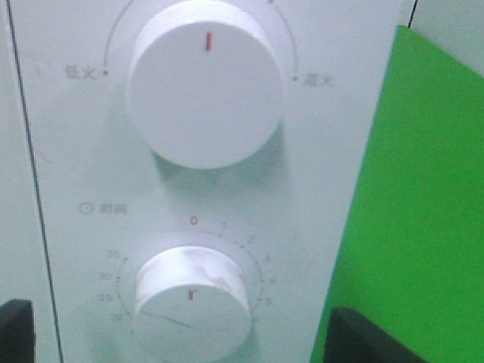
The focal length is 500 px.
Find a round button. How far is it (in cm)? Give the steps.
Pixel: (206, 80)
Edge pixels: (165, 10), (240, 160)
Apparent size = √((240 - 165)² + (160 - 10)²) = 168 px
Actual size ≈ 3.9 cm
Distance from the camera = focal length × actual size / apparent size = 500 × 3.9 / 168 = 11.6 cm
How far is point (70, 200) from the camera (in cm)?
14.5
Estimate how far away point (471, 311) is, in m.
0.32
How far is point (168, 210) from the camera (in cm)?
14.9
